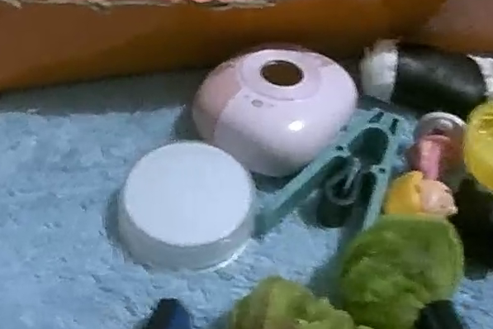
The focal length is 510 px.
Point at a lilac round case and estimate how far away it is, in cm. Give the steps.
Position in the image: (275, 110)
Endpoints: (217, 66), (332, 143)
Apparent size = √((332 − 217)² + (143 − 66)²) = 138 px
Actual size ≈ 4.3 cm
Distance = focal length × actual size ÷ apparent size = 510 × 4.3 ÷ 138 = 15.9 cm
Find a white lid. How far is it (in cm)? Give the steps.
Position in the image: (188, 213)
Endpoints: (116, 205), (255, 205)
Apparent size = 255 − 116 = 139 px
Actual size ≈ 3.9 cm
Distance = focal length × actual size ÷ apparent size = 510 × 3.9 ÷ 139 = 14.3 cm
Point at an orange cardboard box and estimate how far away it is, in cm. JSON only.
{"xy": [271, 23], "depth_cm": 16.0}
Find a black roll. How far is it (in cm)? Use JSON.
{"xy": [436, 77], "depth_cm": 17.7}
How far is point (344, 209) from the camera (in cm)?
14.6
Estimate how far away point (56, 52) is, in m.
0.150
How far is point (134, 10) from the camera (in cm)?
13.7
